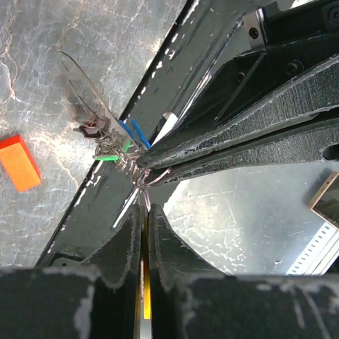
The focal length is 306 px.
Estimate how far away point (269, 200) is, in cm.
49.8
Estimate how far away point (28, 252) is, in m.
0.38
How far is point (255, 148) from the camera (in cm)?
12.3
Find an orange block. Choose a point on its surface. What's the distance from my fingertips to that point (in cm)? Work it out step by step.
Where the fingertips would meet: pixel (145, 208), depth ≈ 14.9 cm
Orange block: pixel (18, 163), depth ≈ 30.2 cm
Ahead = object depth - fingertip depth = 30.2 - 14.9 = 15.3 cm
Right of the fingertips ≈ -12.8 cm
Down from the fingertips ≈ -2.6 cm
Total distance = √(ahead² + right² + down²) = √(15.3² + (-12.8)² + (-2.6)²) = 20.1 cm
